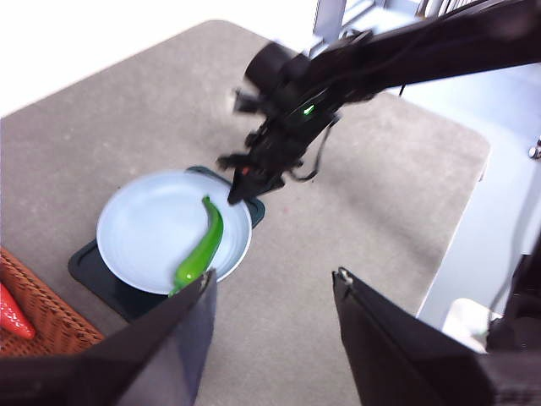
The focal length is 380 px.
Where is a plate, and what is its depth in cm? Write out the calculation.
Pixel: (153, 222)
Endpoints: (99, 249), (248, 211)
Size in the image = √((248 - 99)² + (249 - 211)²) = 154 px
Physical size ≈ 21.1 cm
Depth = focal length · physical size / size in the image = 380 · 21.1 / 154 = 52.1 cm
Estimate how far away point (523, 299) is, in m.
0.486
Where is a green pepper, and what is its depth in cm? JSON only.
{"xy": [196, 262], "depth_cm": 52.4}
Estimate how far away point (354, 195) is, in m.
0.685
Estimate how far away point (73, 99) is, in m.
0.768
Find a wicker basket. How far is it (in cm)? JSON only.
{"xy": [62, 331], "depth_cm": 43.2}
